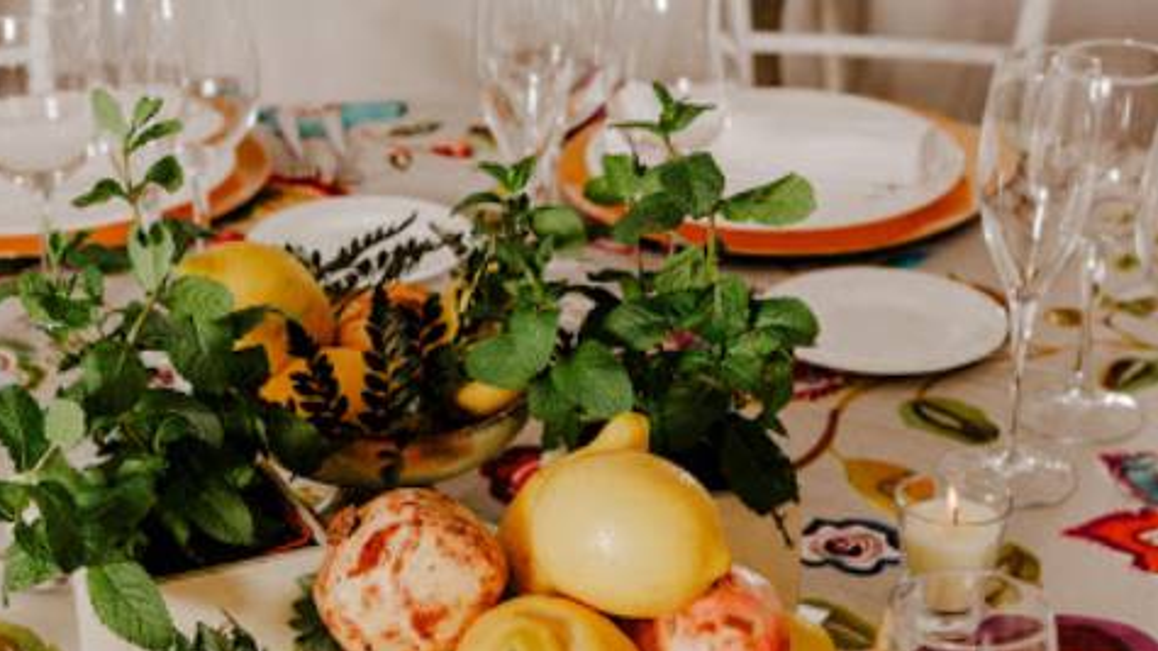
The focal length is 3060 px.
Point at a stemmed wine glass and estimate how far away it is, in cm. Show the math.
Location: (1032, 230)
Edges: (1017, 503), (1047, 49)
Size in pixels = sqrt((1047 - 1017)^2 + (503 - 49)^2) = 455 px
Physical size: about 25.1 cm
Depth = focal length * physical size / size in pixels = 3060 * 25.1 / 455 = 168.8 cm
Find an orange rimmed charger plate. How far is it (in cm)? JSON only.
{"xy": [15, 245], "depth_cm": 195.6}
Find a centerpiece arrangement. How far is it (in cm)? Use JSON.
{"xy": [386, 423], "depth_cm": 150.7}
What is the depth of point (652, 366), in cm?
147.3
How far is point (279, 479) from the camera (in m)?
1.491
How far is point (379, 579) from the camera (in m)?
1.316
